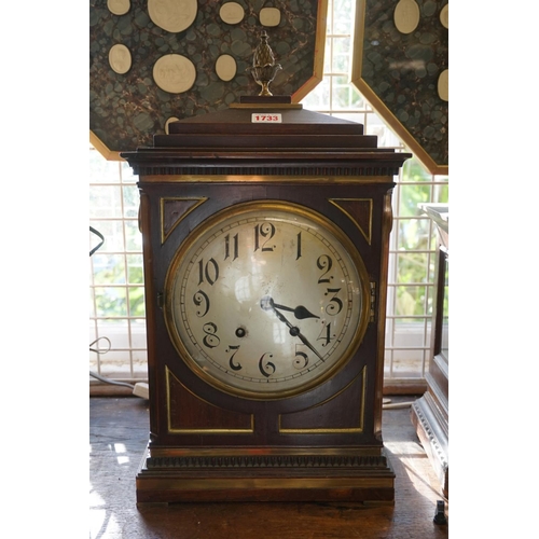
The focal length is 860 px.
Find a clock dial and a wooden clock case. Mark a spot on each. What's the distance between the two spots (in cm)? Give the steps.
Clock dial: at (266, 300), depth: about 84.8 cm
Wooden clock case: at (222, 419), depth: about 87.2 cm
Difference in the image plane: about 13.1 cm
Depth difference = 87.2 - 84.8 = 2.4 cm
Straight-line distance = sqrt(difference in the image plane^2 + depth difference^2) = sqrt(13.1^2 + 2.4^2) = 13.3 cm
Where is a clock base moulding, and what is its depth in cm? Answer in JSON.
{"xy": [264, 477], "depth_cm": 86.3}
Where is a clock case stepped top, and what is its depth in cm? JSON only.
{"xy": [265, 143], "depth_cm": 83.3}
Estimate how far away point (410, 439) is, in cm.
100.7
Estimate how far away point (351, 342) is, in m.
0.857
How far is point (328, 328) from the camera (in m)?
0.856
